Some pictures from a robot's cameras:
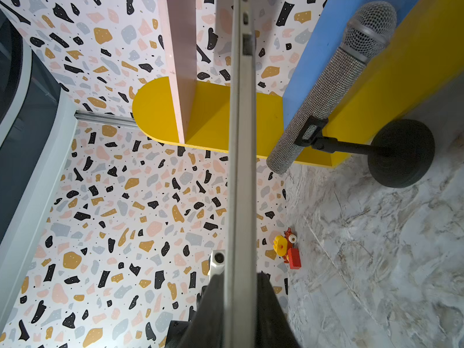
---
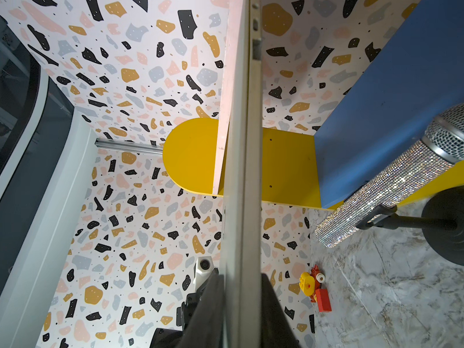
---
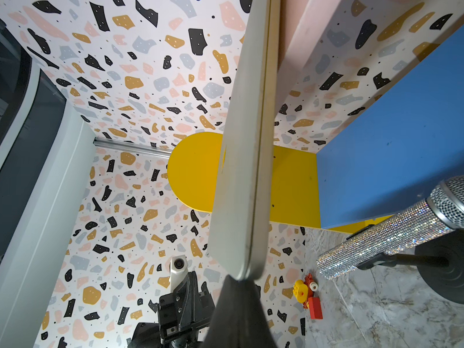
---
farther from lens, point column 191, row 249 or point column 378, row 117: Point column 191, row 249.
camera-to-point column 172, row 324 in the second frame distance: 28.2 in.
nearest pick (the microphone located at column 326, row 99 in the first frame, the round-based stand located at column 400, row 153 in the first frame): The microphone.
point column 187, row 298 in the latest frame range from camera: 13.3 in.
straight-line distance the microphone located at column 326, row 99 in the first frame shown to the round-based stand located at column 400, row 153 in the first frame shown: 7.1 in.
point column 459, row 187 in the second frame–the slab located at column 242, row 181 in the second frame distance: 17.2 in.
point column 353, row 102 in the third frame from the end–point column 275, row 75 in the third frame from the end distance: 10.6 in.
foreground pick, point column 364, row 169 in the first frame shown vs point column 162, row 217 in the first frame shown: Point column 364, row 169 in the first frame shown.
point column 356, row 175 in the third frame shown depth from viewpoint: 15.3 in.
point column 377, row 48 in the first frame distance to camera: 8.0 in.
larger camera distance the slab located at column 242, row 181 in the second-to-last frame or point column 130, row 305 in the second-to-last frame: Point column 130, row 305 in the second-to-last frame.
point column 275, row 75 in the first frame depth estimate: 24.7 in.
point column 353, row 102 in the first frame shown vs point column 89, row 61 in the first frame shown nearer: Point column 353, row 102 in the first frame shown.
